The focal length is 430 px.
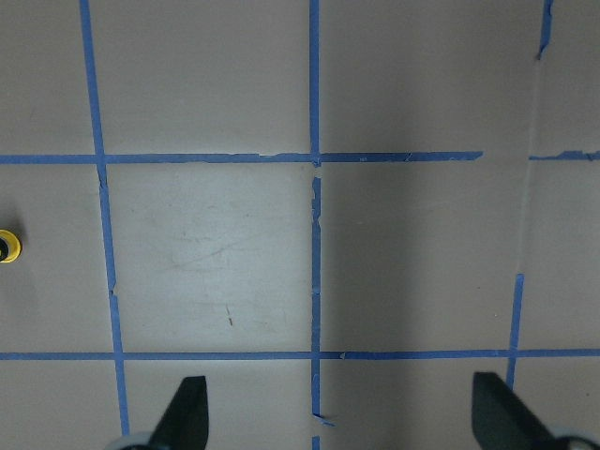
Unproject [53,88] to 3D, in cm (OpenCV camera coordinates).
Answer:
(-26.8, -14.9, 46.7)

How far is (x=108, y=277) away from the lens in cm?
51.2

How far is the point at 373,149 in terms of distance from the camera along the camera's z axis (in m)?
0.481

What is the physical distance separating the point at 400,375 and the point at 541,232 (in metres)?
0.238

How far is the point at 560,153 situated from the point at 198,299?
0.445 metres

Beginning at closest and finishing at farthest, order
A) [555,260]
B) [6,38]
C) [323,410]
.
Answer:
[6,38] → [555,260] → [323,410]

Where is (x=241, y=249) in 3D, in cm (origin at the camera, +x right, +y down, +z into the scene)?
(-7.1, 2.7, 50.5)

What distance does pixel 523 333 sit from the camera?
527 mm

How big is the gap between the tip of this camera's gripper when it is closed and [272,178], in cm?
34.9

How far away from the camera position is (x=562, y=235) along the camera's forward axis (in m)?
0.502

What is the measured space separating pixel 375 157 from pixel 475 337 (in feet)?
0.827

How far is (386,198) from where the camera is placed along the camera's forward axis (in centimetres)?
49.2

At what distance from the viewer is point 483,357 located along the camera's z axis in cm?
53.4

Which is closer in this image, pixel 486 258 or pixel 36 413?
pixel 486 258

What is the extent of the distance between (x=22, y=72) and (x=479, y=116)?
1.622 feet

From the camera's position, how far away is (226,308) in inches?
20.47

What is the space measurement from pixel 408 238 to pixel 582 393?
0.306 meters

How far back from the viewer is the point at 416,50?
0.459 metres

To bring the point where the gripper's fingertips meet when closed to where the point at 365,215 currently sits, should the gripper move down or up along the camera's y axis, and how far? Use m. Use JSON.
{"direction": "up", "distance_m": 0.071}

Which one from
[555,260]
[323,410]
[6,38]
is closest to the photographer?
[6,38]

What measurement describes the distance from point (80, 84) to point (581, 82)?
54.0 cm

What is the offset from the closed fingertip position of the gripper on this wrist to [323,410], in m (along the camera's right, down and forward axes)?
(0.014, 0.174, 0.388)

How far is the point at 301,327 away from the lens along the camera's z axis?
0.525 meters

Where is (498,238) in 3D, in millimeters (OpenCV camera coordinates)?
(226, 14, 502)

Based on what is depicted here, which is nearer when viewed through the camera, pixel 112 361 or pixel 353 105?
pixel 353 105

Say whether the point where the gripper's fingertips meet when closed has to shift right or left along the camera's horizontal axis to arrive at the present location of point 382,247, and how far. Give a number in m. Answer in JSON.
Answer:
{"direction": "right", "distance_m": 0.081}
